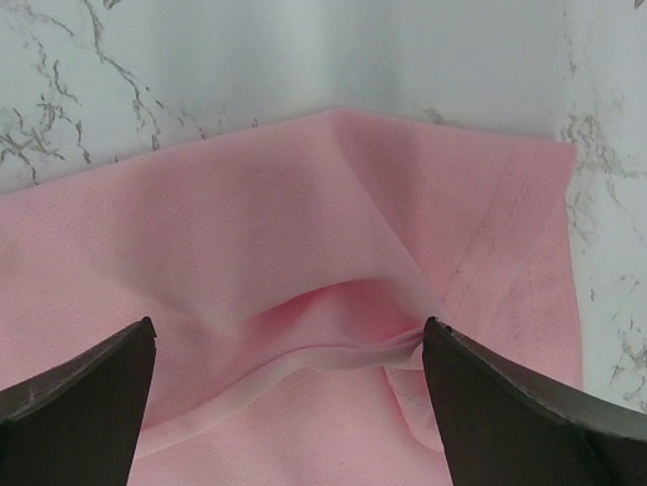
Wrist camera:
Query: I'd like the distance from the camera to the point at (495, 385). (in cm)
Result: 9.9cm
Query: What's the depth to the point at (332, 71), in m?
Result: 0.157m
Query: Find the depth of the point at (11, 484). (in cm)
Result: 7.0cm
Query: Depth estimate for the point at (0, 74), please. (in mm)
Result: 141mm
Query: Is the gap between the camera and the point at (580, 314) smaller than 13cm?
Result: nope
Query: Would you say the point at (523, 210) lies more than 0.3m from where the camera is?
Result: nope
